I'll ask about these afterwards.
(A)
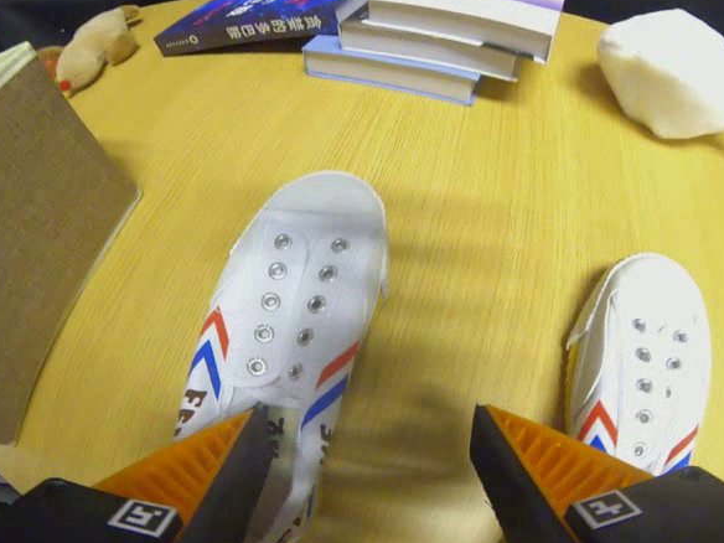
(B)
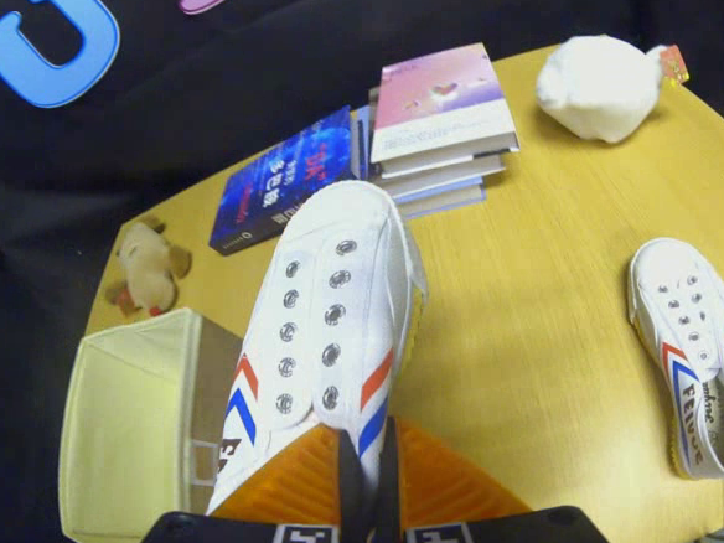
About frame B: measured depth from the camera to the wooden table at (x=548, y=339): 33.2 cm
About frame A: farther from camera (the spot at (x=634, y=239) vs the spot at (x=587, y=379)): the spot at (x=634, y=239)
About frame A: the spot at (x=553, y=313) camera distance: 22.2 cm
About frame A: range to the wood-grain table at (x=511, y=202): 26.6 cm
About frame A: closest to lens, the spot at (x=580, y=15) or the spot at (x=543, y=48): the spot at (x=543, y=48)
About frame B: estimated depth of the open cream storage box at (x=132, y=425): 37.3 cm
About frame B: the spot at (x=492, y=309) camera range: 37.5 cm
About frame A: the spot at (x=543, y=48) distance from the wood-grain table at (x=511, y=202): 14.6 cm
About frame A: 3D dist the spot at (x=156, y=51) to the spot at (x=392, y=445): 59.7 cm
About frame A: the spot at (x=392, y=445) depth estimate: 19.3 cm
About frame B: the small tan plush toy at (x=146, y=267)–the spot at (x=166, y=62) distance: 44.3 cm
